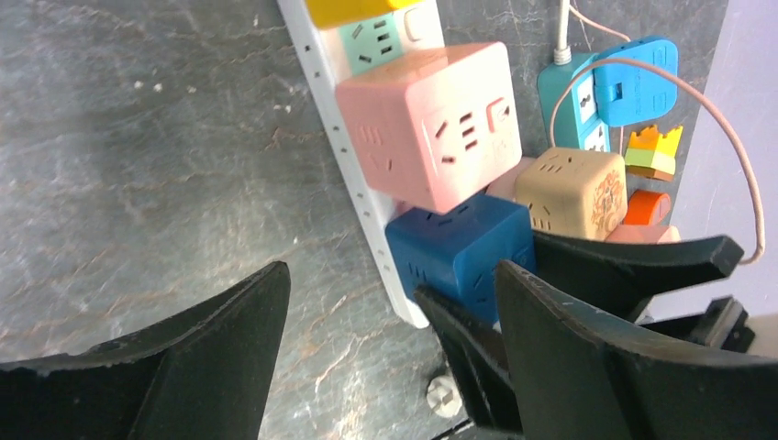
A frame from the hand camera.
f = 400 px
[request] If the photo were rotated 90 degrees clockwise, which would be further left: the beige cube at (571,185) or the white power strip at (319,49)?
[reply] The beige cube.
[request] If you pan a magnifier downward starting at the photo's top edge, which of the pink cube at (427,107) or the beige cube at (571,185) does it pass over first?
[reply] The pink cube.
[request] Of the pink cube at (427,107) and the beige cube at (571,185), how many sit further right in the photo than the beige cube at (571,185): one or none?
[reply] None.
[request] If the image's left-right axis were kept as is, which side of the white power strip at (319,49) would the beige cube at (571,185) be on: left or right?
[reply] Right.
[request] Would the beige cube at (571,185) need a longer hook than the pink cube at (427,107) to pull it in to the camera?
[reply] Yes.
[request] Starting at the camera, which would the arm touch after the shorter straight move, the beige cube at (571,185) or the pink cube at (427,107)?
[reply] The pink cube.
